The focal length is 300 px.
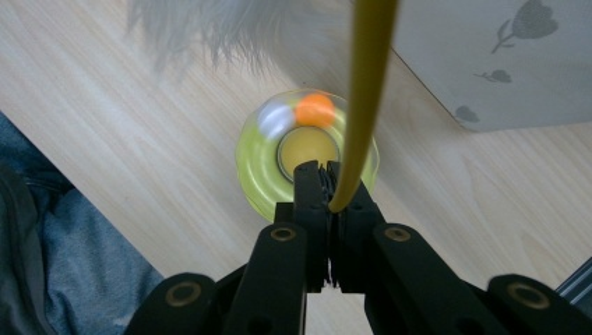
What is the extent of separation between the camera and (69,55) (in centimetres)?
24.8

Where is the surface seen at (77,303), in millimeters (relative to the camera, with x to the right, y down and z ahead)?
(-193, 121, 267)

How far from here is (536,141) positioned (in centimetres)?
26.2

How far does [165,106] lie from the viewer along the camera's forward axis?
251mm

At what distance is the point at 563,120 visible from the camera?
171mm

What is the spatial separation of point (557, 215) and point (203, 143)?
31.4cm

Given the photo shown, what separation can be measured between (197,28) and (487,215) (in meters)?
0.294

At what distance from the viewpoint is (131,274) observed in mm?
269

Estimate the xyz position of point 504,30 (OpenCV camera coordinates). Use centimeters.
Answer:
(10.7, -7.0, 15.3)

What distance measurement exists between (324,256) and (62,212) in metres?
0.319

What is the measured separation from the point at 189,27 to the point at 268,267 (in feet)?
0.806

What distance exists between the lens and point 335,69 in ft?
0.834

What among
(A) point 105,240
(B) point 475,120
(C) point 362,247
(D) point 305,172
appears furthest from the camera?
(A) point 105,240

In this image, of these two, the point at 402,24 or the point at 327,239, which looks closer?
the point at 327,239

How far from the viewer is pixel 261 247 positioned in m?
0.069

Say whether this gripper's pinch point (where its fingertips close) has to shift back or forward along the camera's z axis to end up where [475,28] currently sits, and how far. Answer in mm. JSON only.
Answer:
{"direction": "forward", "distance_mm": 54}

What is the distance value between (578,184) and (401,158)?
160 mm

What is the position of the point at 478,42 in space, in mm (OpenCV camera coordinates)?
(105, -71, 172)

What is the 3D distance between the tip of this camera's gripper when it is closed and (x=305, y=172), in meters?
0.010

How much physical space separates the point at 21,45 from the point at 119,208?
0.154 metres

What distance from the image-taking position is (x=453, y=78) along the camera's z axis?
215 millimetres

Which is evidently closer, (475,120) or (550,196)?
(475,120)

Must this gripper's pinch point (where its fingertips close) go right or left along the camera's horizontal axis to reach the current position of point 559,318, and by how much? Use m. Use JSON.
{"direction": "right", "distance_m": 0.035}

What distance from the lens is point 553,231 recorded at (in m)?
0.265

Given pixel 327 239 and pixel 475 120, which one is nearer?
pixel 327 239

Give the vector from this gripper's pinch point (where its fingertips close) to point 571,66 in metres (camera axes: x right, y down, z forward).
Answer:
(0.121, -0.054, 0.030)

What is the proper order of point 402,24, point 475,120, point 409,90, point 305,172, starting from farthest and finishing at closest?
point 409,90, point 475,120, point 402,24, point 305,172
